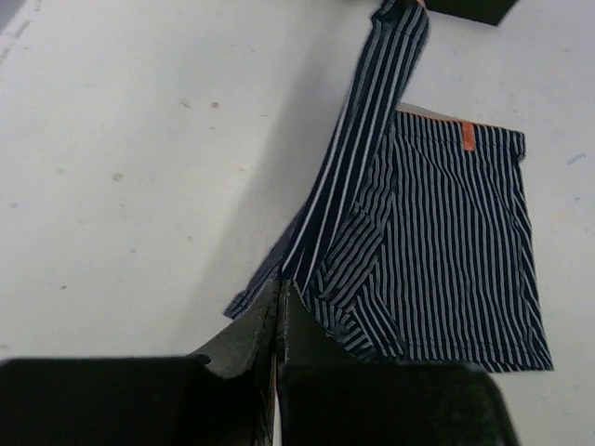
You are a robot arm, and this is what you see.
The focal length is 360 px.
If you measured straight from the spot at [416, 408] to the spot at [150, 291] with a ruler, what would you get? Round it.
29cm

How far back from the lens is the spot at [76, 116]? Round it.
32cm

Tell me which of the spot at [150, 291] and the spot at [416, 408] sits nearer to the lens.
the spot at [416, 408]

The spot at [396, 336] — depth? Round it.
29cm

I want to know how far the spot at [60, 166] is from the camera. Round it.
30cm

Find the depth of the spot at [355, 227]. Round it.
32cm

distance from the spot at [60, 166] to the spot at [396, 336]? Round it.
31cm

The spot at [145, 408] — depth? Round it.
3cm

